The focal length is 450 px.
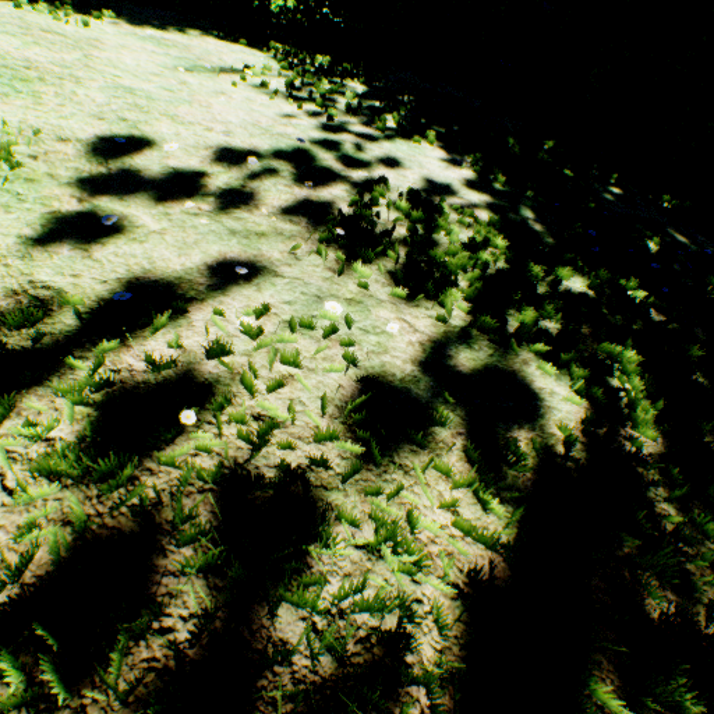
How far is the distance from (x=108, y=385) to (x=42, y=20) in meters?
5.12

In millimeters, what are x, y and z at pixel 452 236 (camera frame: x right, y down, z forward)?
(648, -827, 2983)

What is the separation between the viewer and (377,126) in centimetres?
443

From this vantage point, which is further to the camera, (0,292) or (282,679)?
(0,292)

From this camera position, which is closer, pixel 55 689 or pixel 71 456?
pixel 55 689

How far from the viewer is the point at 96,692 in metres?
1.08

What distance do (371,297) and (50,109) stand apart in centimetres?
275

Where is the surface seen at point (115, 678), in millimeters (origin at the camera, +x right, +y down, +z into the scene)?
(-571, 752, 1106)

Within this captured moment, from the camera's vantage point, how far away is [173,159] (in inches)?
115

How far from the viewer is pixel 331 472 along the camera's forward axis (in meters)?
1.57

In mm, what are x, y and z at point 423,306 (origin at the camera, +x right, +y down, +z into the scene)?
(355, -281, 2385)

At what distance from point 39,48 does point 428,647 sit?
5257 mm

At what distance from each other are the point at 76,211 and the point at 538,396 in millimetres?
2542

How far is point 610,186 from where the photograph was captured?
522 centimetres

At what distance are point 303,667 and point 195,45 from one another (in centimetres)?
636

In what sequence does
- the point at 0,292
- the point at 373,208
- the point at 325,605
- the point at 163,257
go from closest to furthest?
the point at 325,605 < the point at 0,292 < the point at 163,257 < the point at 373,208

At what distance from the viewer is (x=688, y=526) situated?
179 centimetres

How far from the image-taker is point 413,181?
3.67 metres

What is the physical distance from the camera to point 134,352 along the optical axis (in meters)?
1.76

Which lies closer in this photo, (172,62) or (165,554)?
(165,554)

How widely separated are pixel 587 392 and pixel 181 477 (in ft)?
6.11

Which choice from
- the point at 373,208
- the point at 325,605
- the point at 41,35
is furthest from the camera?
the point at 41,35

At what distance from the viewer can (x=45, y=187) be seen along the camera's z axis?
2396 mm
